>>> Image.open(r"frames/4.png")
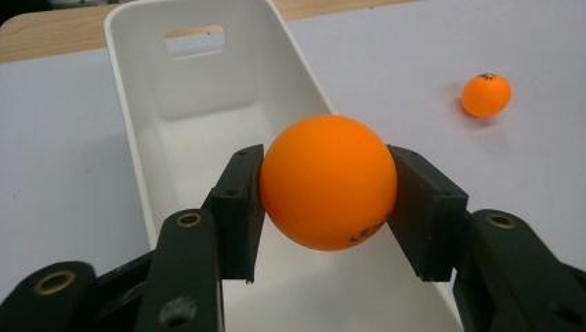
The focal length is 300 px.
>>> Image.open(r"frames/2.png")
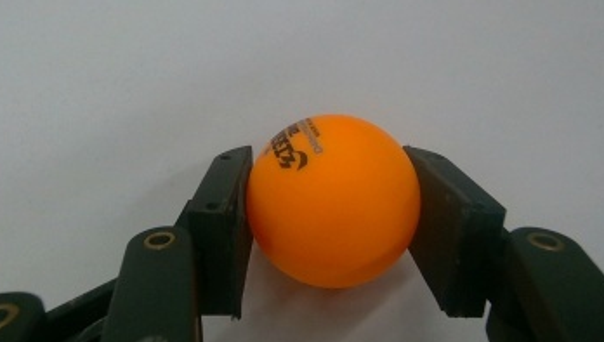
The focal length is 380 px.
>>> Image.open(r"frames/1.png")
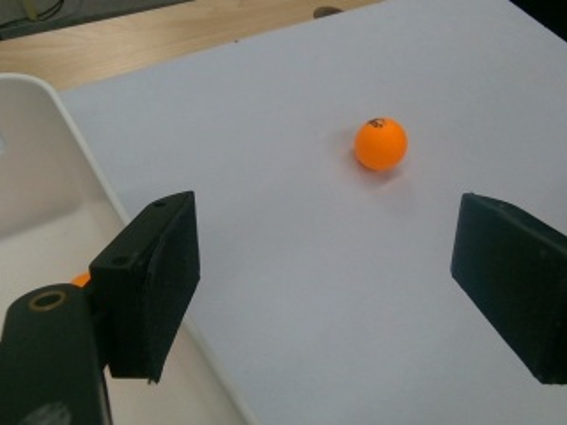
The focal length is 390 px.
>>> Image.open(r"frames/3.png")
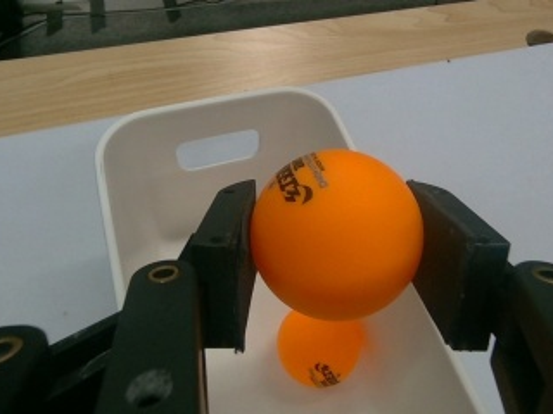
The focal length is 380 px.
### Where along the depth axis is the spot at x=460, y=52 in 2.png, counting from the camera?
155 millimetres

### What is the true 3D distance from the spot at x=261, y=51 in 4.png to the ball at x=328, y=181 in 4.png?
172 millimetres

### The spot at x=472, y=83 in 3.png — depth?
316 millimetres

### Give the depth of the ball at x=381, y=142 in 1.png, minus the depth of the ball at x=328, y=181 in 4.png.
204 millimetres

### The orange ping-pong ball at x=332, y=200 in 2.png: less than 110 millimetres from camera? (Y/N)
Y

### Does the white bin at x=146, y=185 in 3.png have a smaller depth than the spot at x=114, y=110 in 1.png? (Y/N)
Y

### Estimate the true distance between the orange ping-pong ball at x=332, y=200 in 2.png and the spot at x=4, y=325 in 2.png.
53 millimetres

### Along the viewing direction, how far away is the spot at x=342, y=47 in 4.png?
326 millimetres

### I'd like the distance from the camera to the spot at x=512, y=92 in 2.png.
146 millimetres

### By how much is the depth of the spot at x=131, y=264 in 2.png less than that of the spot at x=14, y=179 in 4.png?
152 millimetres

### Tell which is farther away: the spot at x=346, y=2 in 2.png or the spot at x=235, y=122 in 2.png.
The spot at x=346, y=2 in 2.png

